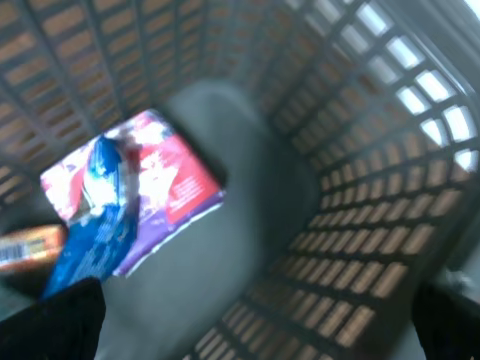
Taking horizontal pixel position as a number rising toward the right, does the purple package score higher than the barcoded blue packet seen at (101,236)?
Yes
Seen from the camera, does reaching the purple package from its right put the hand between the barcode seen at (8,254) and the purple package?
No
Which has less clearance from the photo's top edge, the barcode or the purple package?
The purple package
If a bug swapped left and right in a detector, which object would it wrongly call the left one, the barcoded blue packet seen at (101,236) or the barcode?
The barcoded blue packet
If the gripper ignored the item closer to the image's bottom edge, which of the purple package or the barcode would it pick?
The purple package
